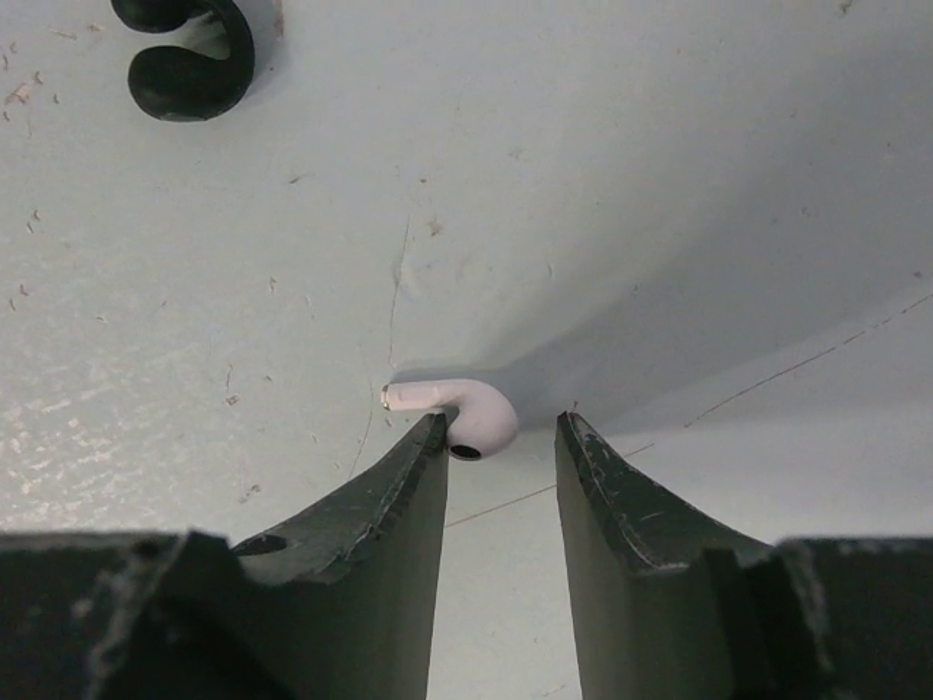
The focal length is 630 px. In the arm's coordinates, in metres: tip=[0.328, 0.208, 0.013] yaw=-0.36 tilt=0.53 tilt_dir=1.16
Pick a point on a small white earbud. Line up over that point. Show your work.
Small white earbud: pixel (483, 429)
Where the gripper would land: (501, 425)
Gap right in the picture ≈ -0.004 m
Gap up in the picture ≈ 0.000 m
Picture right, in the arm's axes = (cos(yaw), sin(yaw)) = (cos(-0.36), sin(-0.36)) = (0.936, -0.352)
Picture up, in the arm's axes = (-sin(yaw), cos(yaw)) = (0.352, 0.936)
Move = gap right * picture right + gap up * picture up = -0.004 * (0.936, -0.352) + 0.000 * (0.352, 0.936) = (-0.004, 0.001) m
Goal = tip + move = (0.328, 0.208) + (-0.004, 0.001) = (0.324, 0.209) m
Length of the move = sqrt((-0.004)^2 + 0.001^2) = 0.004 m
Lined up before moving (within 0.02 m)? 0.004 < 0.02, so yes
